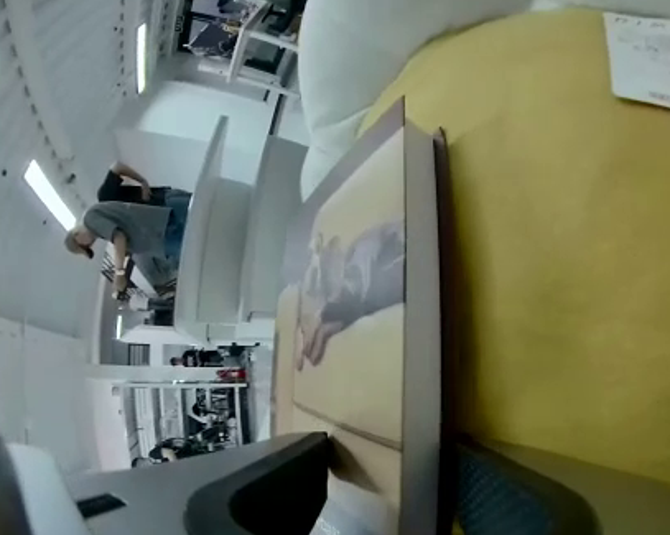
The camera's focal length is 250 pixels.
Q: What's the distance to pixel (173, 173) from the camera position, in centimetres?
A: 440 centimetres
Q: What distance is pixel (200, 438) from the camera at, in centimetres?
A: 304 centimetres
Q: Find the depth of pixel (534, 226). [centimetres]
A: 8 centimetres
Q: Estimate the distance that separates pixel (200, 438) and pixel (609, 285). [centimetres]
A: 440 centimetres
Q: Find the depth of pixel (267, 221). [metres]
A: 0.54 metres
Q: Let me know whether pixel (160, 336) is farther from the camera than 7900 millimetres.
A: nope
